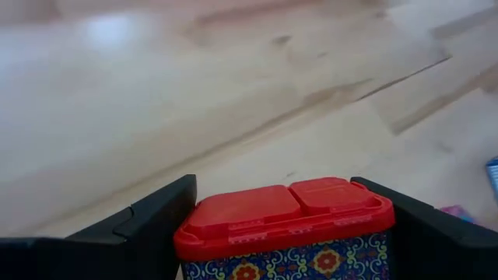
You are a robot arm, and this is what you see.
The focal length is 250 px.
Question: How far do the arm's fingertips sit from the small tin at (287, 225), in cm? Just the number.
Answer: 4.1

